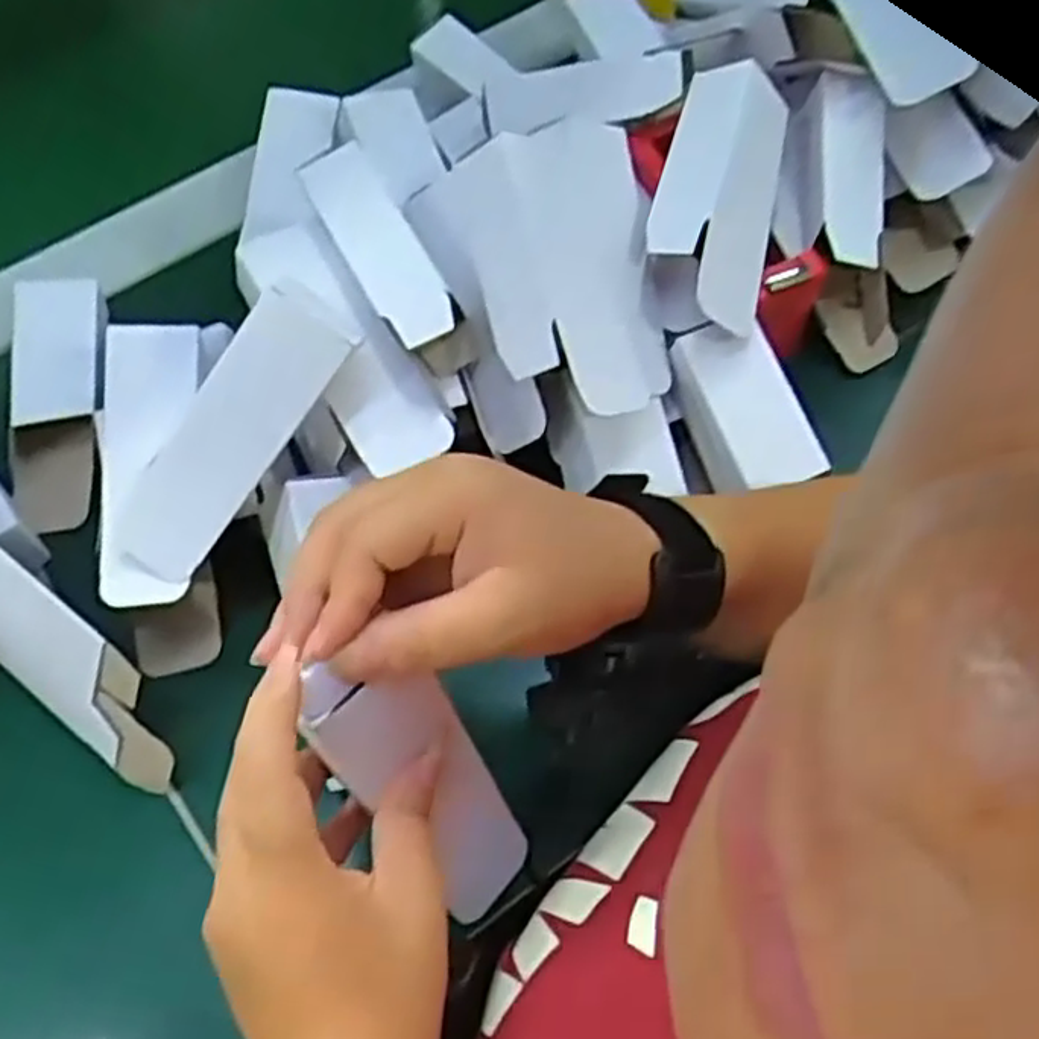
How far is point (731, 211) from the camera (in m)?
0.463
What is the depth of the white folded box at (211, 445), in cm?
44.3
